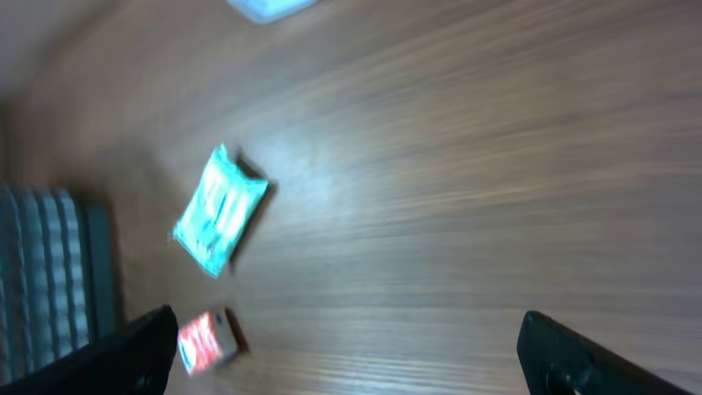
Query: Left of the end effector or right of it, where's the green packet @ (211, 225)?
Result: left
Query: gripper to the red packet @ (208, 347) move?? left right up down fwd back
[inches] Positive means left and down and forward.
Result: (+6.3, +10.0, +8.8)
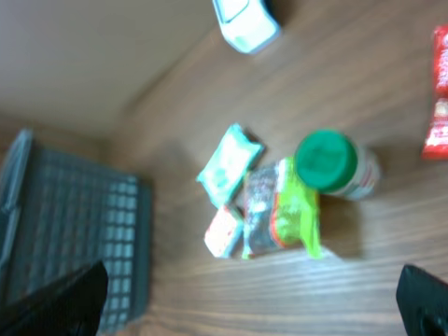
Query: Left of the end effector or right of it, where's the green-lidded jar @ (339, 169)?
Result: right
